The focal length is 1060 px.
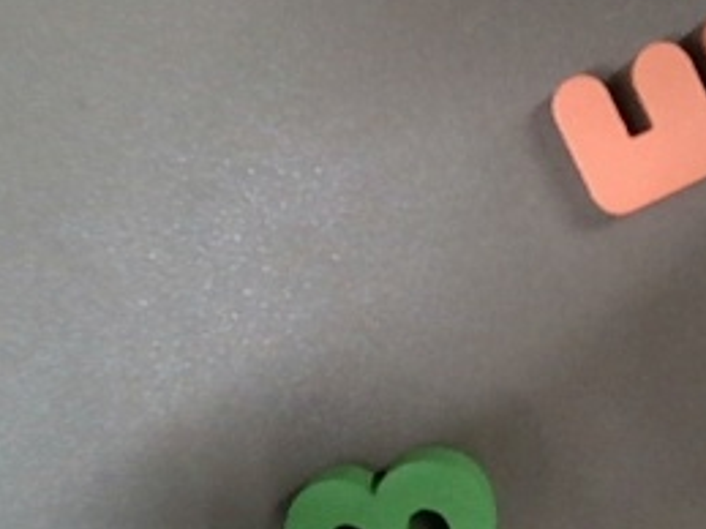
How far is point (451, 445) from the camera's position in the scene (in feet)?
0.529

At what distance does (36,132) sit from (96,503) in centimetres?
5.8

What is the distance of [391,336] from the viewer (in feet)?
0.527

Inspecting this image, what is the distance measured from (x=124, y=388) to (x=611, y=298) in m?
0.076

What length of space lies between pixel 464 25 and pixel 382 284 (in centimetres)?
4.0

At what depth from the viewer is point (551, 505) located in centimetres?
16.0

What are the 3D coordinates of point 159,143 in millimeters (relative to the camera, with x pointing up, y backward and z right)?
(18, -162, -28)

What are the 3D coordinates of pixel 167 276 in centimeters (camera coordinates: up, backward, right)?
(-0.2, -16.5, -2.7)

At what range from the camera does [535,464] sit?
16.0 centimetres

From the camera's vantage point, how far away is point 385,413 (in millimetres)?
162

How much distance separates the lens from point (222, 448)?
16.7 centimetres

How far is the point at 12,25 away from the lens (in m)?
0.163

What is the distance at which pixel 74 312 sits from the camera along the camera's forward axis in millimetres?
168

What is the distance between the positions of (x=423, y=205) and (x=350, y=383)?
0.029 meters

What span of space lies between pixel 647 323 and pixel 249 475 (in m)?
0.065

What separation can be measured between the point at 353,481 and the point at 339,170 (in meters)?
0.046

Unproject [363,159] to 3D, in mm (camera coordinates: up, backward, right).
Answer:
(16, -158, 2)

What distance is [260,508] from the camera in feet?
0.550
